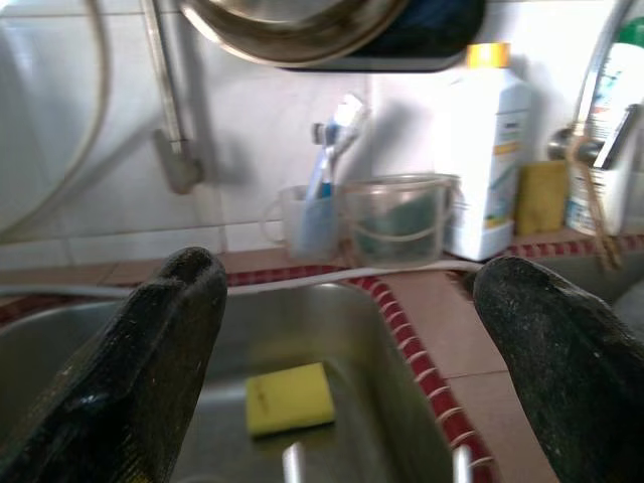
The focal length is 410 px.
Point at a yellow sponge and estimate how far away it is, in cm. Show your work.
Position in the image: (292, 397)
Edge pixels: (246, 408), (329, 391)
Apparent size = sqrt((329 - 246)^2 + (408 - 391)^2) = 85 px
Actual size ≈ 9.2 cm
Depth = focal length * actual size / apparent size = 410 * 9.2 / 85 = 44.4 cm
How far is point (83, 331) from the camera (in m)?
0.429
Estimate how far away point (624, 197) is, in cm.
49.1
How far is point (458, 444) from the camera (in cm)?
23.8
